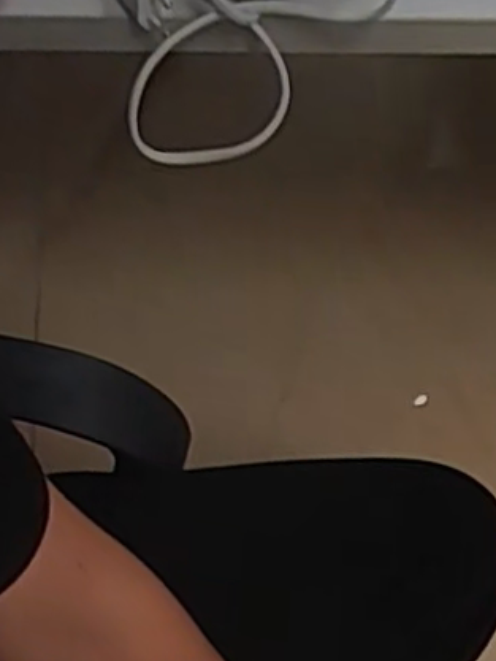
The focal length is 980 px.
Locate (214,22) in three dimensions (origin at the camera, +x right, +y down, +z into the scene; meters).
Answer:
(-0.017, -0.161, 0.540)

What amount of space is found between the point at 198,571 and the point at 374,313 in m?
0.705

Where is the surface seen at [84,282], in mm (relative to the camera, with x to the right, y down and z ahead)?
(-224, -63, 1385)

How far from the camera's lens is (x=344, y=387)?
1353mm

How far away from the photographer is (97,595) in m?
0.431

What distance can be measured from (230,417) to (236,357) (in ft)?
0.311

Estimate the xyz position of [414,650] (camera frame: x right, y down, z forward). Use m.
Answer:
(0.111, 0.213, 0.629)

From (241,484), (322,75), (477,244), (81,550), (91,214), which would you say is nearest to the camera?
(81,550)

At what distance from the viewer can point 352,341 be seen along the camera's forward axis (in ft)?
4.319

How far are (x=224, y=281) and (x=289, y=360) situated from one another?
142 mm

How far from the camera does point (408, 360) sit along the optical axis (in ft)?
4.300

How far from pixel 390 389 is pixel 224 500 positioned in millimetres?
726

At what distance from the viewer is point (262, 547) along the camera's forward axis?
640mm

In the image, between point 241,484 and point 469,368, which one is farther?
point 469,368

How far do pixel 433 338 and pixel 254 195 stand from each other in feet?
0.980

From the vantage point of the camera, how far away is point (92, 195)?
4.343ft

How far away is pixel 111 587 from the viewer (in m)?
0.436

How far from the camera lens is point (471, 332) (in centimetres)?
126.5

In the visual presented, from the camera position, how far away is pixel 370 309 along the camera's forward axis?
1286mm

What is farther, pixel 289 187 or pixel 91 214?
pixel 91 214

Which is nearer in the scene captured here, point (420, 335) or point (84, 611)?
point (84, 611)

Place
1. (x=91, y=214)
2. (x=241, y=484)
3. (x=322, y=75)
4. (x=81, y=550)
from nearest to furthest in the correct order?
(x=81, y=550), (x=241, y=484), (x=322, y=75), (x=91, y=214)

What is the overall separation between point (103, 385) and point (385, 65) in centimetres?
55.1
